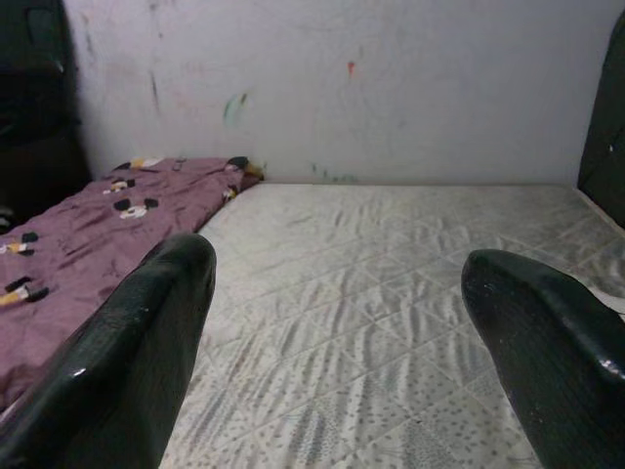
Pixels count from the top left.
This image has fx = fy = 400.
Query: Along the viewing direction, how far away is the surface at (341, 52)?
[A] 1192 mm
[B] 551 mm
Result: [A]
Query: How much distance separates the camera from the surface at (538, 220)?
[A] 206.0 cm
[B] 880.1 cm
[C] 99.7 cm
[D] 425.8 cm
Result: [C]
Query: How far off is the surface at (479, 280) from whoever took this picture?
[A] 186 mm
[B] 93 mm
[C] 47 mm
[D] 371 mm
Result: [B]
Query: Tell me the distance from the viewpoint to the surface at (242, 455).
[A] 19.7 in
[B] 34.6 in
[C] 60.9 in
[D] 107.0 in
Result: [A]
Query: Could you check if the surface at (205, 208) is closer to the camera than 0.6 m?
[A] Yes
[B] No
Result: [B]
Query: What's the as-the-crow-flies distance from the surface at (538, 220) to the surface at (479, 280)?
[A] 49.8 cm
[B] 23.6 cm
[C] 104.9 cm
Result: [C]
